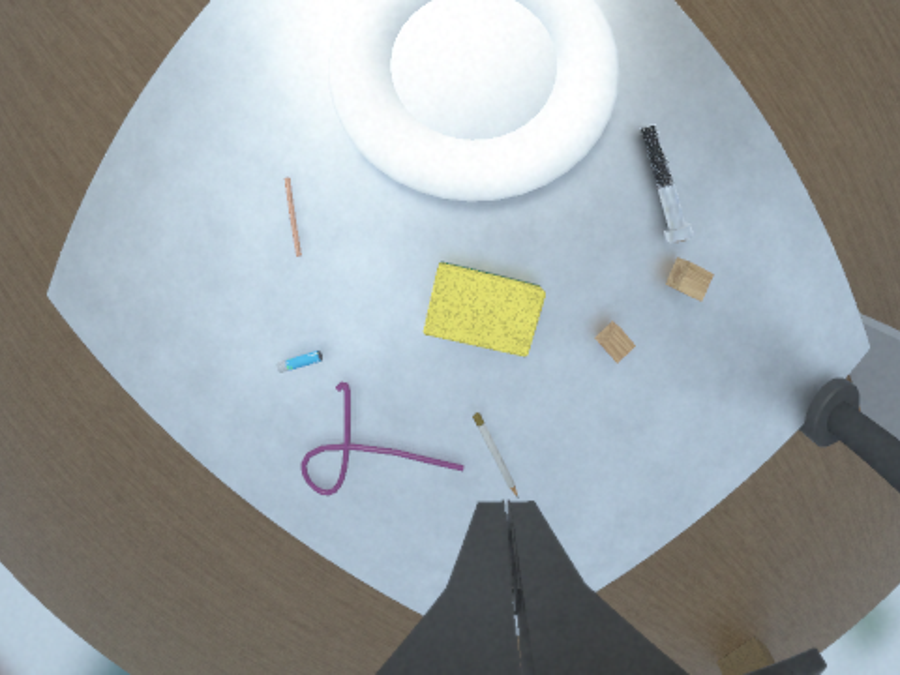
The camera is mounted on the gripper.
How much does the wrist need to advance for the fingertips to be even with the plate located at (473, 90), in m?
0.249
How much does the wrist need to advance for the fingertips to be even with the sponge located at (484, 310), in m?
0.232
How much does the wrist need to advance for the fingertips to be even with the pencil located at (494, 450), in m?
0.256
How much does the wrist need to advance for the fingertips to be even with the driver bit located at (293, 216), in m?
0.248
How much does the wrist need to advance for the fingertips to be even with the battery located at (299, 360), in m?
0.247
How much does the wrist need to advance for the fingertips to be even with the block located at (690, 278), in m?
0.234
